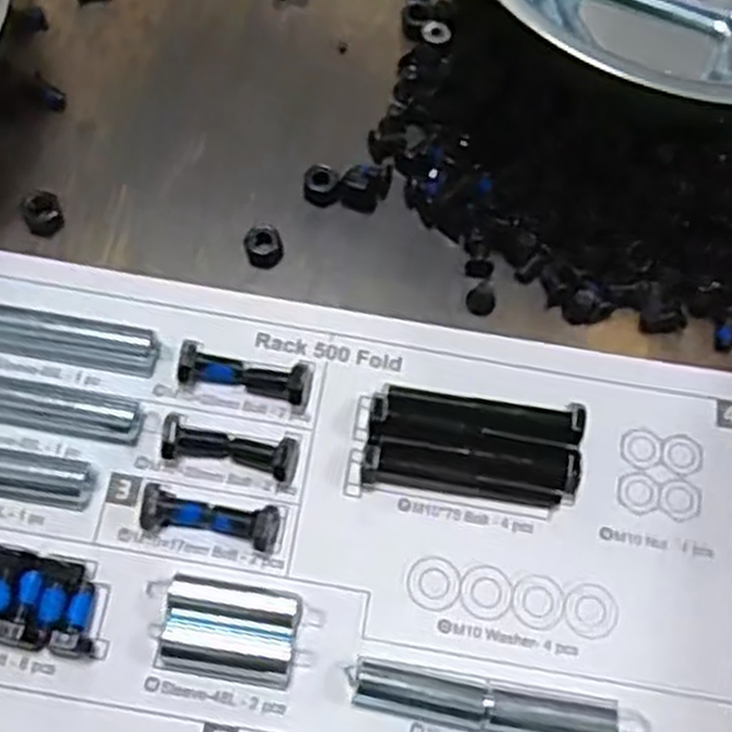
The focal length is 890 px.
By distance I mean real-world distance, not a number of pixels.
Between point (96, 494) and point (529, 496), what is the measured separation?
0.172 meters

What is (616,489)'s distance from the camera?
366mm

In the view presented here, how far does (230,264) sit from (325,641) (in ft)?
0.535

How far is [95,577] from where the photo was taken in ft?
1.118

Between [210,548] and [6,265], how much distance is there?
0.149 metres

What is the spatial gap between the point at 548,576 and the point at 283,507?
10.8cm

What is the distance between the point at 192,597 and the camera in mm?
336

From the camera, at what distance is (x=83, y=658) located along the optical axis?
13.02 inches

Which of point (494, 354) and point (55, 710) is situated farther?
point (494, 354)

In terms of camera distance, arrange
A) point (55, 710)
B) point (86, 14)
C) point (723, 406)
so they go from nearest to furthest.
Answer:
1. point (55, 710)
2. point (723, 406)
3. point (86, 14)

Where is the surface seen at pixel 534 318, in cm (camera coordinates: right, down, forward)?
(7.4, -2.1, 39.2)

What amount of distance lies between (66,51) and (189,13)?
62 mm

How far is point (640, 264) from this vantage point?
0.386m

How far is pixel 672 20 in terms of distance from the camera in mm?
391

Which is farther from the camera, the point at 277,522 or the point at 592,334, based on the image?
the point at 592,334

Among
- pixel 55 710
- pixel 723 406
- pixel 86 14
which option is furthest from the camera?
pixel 86 14

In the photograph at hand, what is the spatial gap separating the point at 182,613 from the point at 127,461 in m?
0.065

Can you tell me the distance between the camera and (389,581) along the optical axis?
1.142 feet

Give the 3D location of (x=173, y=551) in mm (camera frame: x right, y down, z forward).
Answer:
(-75, 72, 348)

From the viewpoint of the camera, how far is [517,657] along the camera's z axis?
0.343 m

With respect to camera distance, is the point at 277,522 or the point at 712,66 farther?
the point at 712,66

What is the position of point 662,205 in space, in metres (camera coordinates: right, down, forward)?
(0.126, -0.068, 0.382)

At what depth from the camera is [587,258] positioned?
1.273ft
